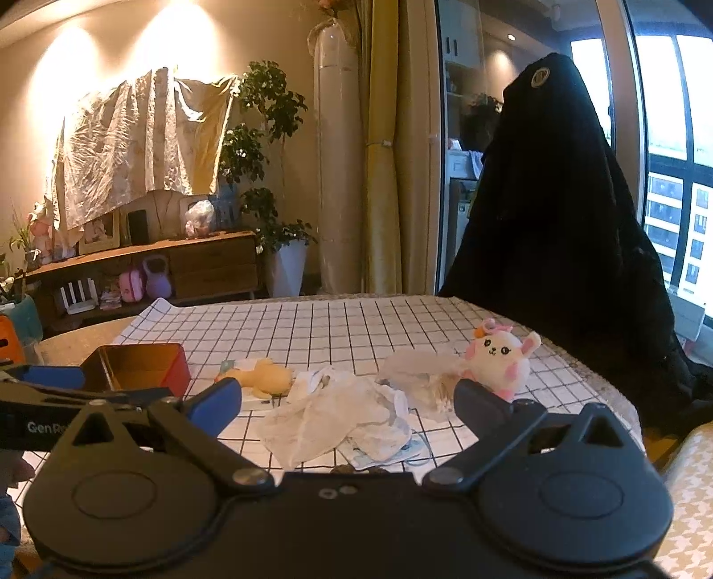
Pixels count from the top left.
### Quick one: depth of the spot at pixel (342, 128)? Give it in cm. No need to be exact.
171 cm

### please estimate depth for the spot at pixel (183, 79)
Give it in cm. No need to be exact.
153 cm

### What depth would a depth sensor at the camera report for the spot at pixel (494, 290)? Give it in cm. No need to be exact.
80 cm

